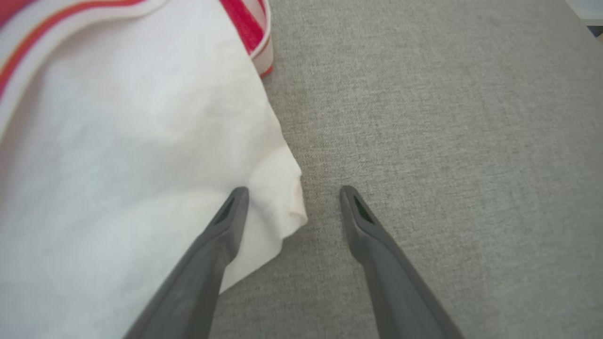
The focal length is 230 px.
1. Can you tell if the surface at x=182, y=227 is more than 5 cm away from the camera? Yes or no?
yes
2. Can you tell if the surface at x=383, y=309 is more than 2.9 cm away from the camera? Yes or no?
yes
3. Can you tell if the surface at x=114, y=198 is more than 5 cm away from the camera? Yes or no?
yes
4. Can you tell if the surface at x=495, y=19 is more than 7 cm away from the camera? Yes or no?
yes
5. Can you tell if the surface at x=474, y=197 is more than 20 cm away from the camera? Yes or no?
no
